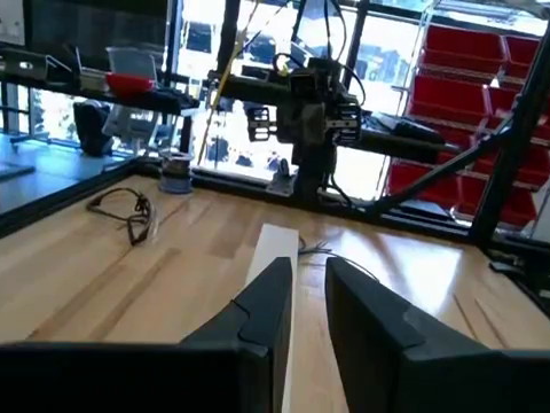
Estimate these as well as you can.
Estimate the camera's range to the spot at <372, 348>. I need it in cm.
It's 6.8 centimetres away.
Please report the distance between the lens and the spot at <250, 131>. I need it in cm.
The spot at <250, 131> sits about 61.3 centimetres away.
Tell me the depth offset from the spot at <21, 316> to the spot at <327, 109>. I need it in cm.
It's 22.9 centimetres farther away.
